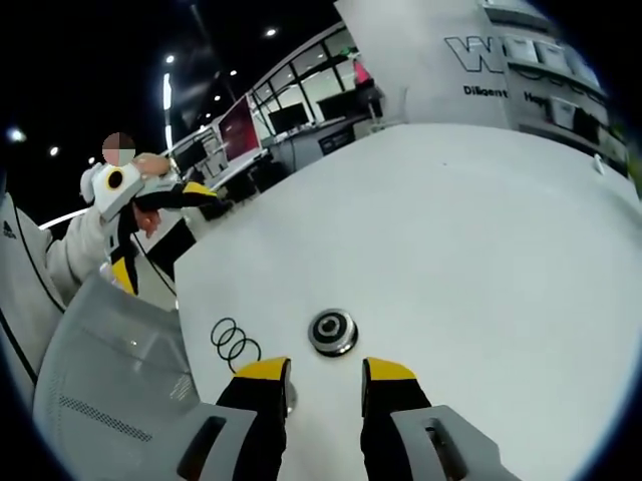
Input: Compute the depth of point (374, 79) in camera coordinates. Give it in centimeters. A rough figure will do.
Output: around 167 centimeters
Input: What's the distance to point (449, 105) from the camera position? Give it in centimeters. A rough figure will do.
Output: around 115 centimeters
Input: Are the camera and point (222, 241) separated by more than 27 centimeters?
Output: yes
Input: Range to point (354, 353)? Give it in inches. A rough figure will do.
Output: around 7 inches
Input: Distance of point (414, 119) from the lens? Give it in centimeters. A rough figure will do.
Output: around 154 centimeters
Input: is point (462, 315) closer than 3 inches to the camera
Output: no
